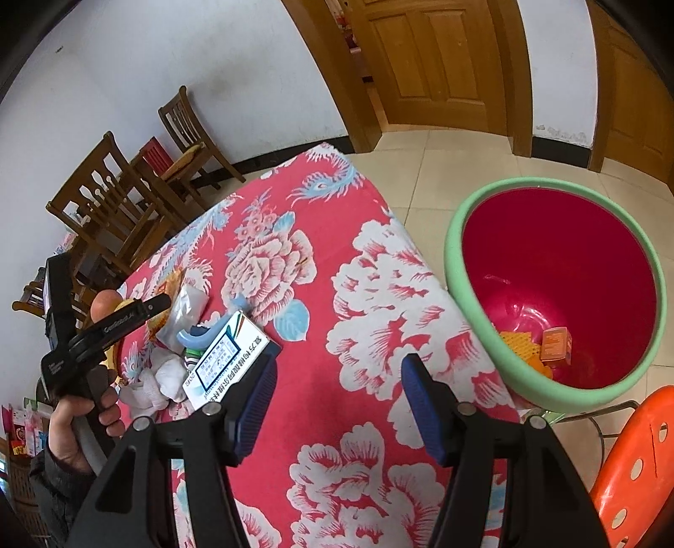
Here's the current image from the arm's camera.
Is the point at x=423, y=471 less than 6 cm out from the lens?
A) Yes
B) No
B)
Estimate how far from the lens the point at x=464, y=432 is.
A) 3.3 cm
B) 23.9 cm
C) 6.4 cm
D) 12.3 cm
C)
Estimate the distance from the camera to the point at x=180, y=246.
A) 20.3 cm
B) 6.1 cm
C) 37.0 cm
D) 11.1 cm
C)
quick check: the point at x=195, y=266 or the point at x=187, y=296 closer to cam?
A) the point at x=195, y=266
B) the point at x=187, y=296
B)
